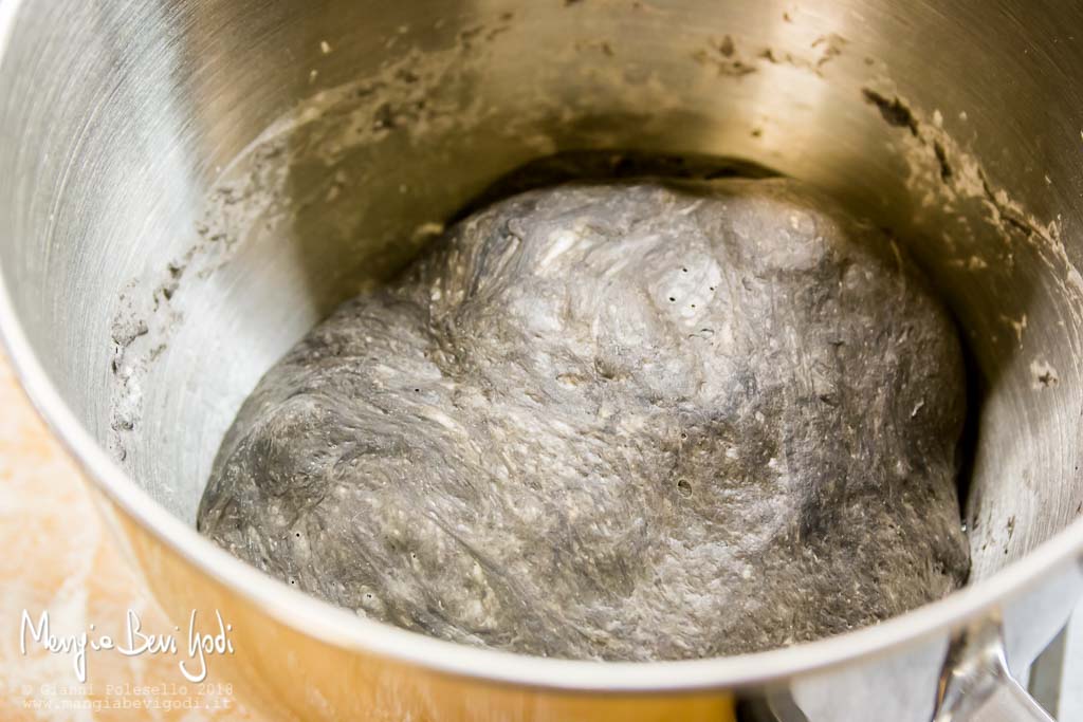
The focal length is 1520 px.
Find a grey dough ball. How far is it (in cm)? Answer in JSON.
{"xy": [616, 433], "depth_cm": 33.1}
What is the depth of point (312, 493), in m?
0.329
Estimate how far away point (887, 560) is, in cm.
32.8
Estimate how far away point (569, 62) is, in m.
0.382
